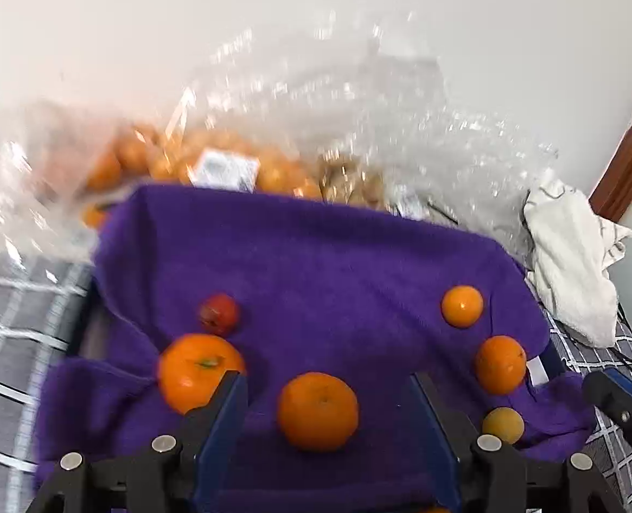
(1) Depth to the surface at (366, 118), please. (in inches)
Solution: 13.2 in
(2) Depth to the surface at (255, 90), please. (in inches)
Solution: 11.9 in
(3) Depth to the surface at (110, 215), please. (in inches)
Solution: 7.9 in
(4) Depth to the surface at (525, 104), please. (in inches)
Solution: 14.5 in
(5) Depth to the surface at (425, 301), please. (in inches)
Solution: 9.8 in
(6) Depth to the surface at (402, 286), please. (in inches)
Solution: 10.1 in
